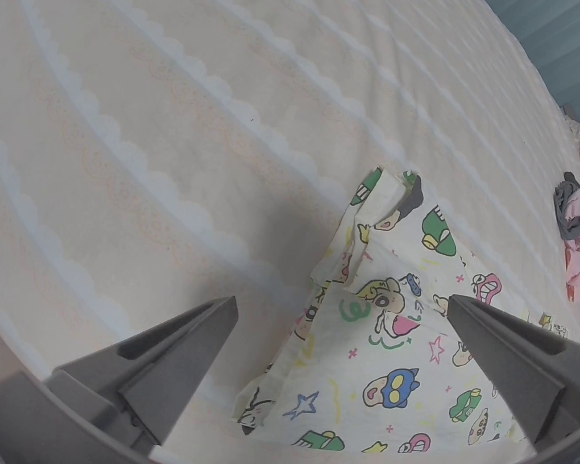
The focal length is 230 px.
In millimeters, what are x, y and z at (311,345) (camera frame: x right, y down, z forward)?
(11, 69, 136)

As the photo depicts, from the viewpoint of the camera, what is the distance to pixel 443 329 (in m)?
0.177

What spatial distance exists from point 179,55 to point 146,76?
3.0 cm

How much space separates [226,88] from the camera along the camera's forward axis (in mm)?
152

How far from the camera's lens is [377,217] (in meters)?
0.173

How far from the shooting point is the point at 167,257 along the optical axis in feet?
0.443

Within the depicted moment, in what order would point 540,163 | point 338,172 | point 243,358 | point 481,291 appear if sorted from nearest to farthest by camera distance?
1. point 243,358
2. point 338,172
3. point 481,291
4. point 540,163

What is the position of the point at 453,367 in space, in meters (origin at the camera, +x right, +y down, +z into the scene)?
(0.146, 0.138, 0.174)

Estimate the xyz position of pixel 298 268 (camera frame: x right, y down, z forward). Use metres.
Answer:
(0.005, 0.024, 0.156)

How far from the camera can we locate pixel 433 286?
0.183m

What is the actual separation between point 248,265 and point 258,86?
132 millimetres

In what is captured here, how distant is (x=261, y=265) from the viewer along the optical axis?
0.492 ft

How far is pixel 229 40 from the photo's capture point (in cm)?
15.4

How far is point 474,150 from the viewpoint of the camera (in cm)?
22.9

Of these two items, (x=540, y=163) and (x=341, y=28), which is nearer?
(x=341, y=28)

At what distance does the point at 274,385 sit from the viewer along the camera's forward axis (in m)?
0.128

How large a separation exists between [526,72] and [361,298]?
37.71 inches

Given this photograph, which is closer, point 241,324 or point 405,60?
point 241,324

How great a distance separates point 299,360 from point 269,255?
0.066 meters

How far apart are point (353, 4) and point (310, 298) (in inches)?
13.13

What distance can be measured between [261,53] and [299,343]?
0.217 m

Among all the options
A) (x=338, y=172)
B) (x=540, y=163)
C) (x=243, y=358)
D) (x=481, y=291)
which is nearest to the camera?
(x=243, y=358)

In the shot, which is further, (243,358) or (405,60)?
(405,60)
